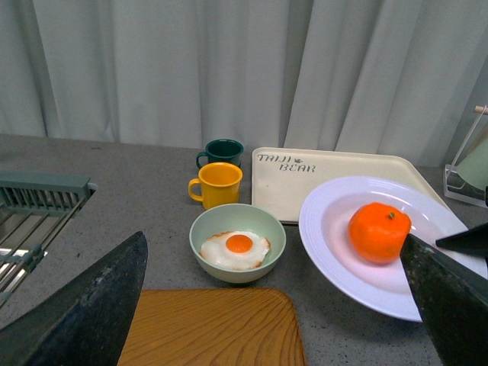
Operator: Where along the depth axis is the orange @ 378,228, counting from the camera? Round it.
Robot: 0.37 meters
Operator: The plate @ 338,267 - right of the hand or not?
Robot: Yes
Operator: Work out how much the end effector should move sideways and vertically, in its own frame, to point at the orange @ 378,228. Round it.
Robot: 0.15 meters right, then 0.16 meters down
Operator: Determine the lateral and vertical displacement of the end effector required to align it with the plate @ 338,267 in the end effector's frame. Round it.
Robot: 0.10 meters right, then 0.18 meters down
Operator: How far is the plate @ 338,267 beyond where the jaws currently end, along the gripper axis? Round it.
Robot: 0.17 meters
